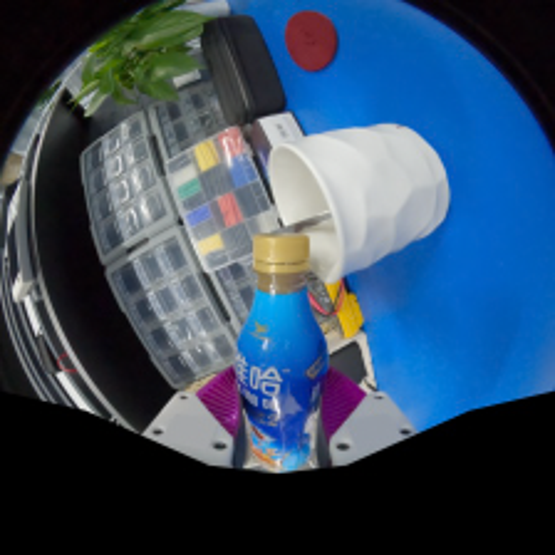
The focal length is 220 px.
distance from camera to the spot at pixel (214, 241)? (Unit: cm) 30.5
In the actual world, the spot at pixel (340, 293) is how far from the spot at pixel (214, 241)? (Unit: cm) 19.6
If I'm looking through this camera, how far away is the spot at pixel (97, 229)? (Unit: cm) 28.8
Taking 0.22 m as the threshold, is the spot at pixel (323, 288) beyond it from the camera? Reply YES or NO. YES
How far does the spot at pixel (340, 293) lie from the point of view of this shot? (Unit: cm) 29.3
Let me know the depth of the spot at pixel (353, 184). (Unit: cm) 7.7
